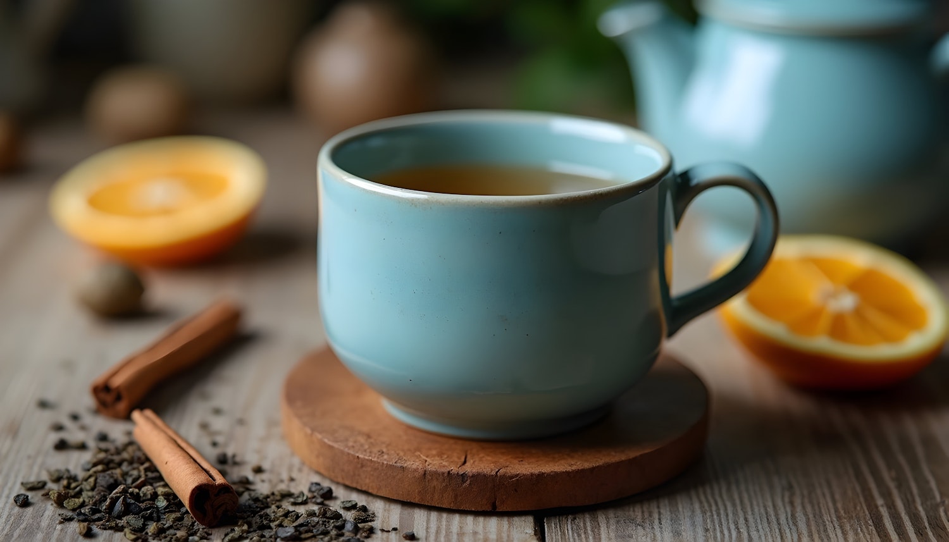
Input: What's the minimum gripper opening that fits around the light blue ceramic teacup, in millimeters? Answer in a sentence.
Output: The true width of the light blue ceramic teacup is 105 millimetres.
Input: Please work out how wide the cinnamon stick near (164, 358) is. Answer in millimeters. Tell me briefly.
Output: The cinnamon stick near (164, 358) is roughly 10 millimetres across.
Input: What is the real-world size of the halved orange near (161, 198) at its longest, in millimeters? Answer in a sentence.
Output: In the real world, the longest dimension of the halved orange near (161, 198) is about 74 millimetres.
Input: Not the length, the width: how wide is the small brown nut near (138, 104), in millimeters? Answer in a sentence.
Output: The small brown nut near (138, 104) is approximately 32 millimetres in width.
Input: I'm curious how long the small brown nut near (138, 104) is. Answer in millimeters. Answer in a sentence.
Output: The actual length of the small brown nut near (138, 104) is close to 44 millimetres.
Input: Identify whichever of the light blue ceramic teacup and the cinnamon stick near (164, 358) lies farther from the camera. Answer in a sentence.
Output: Of the light blue ceramic teacup and the cinnamon stick near (164, 358), the camera is farther from the cinnamon stick.
